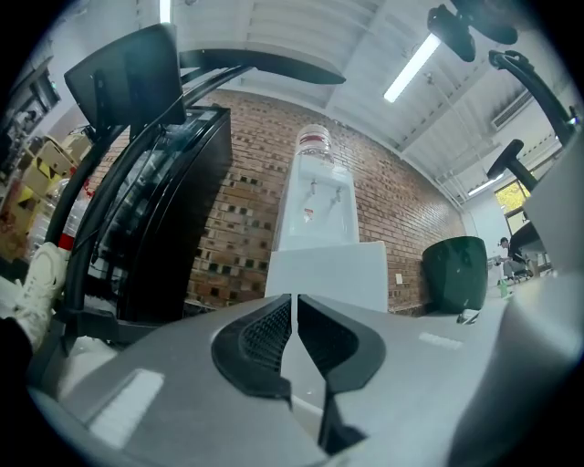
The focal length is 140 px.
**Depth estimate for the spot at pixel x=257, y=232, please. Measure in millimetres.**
~787 mm

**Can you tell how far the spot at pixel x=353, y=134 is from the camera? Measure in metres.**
~1.551 m

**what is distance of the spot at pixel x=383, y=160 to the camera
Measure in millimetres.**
~1567 mm

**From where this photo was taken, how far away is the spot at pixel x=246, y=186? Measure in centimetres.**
~85.4 cm

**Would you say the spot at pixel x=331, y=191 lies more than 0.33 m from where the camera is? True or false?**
true

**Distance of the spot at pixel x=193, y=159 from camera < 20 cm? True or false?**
false

